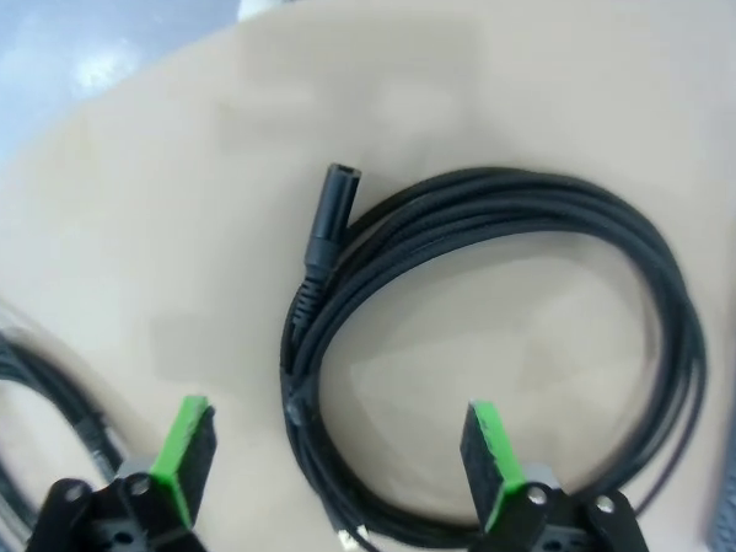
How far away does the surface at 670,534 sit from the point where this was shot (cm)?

Estimated at 18.6 cm.

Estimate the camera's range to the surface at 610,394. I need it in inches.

I'd say 6.3 in.

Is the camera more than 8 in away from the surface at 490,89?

no

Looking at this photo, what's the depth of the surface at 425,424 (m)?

Depth: 0.168 m.

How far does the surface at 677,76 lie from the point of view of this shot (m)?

Roughly 0.125 m.

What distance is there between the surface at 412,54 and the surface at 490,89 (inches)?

About 1.1 in.

